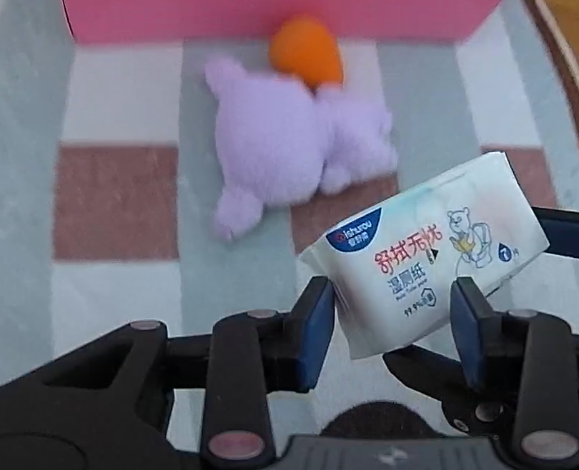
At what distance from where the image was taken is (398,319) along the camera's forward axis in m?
0.147

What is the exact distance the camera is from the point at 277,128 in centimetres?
26.5

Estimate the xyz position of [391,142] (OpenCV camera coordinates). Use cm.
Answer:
(6.1, -5.6, 31.4)

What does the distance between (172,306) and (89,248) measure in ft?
0.172

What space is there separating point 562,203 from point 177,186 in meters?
0.246

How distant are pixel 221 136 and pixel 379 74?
12.1 centimetres

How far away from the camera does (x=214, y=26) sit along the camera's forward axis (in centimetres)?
29.9

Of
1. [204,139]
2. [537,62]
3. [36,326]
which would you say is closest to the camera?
[36,326]

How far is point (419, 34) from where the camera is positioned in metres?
0.332

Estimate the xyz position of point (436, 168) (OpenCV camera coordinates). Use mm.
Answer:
(89, -40, 315)

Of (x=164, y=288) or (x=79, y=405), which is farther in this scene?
(x=164, y=288)

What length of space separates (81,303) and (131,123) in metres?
0.103

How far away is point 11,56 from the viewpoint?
0.287 m

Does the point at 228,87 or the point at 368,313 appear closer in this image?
the point at 368,313

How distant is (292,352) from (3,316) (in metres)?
0.209

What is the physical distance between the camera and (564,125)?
1.137 ft

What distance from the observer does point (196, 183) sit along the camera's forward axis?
286 millimetres

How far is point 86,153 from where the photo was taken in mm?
279

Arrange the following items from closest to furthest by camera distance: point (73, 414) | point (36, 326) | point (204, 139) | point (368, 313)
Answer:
point (73, 414), point (368, 313), point (36, 326), point (204, 139)

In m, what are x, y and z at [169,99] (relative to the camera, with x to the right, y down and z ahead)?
(-0.071, -0.076, 0.297)

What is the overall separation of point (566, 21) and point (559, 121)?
0.120 meters

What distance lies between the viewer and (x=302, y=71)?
292 mm

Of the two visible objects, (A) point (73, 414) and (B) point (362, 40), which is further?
(B) point (362, 40)
